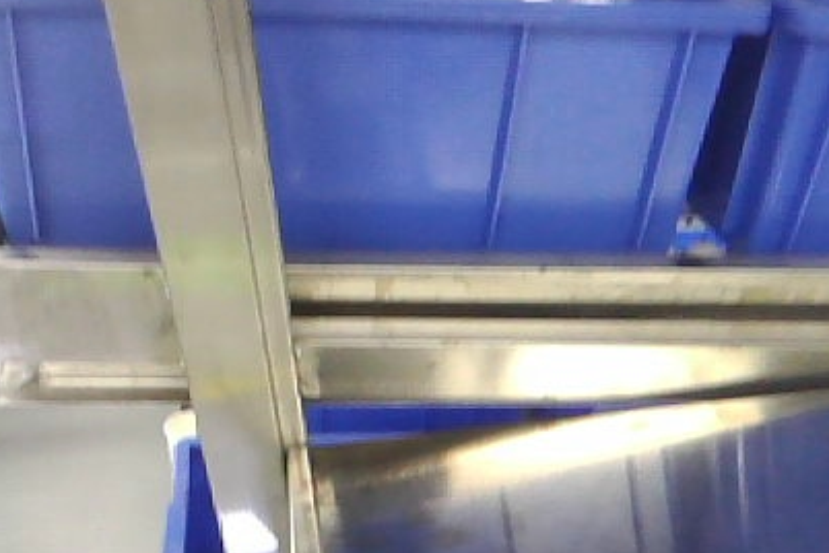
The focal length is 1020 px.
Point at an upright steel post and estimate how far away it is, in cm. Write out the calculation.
Location: (199, 217)
Opposite edges: (174, 312), (285, 290)
Size in pixels = √((285 − 174)² + (312 − 290)²) = 113 px
Real size ≈ 6.3 cm
Distance from the camera = focal length × real size / size in pixels = 1020 × 6.3 / 113 = 56.9 cm
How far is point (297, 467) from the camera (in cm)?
62.5
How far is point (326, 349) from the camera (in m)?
0.59
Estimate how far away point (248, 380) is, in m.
0.59
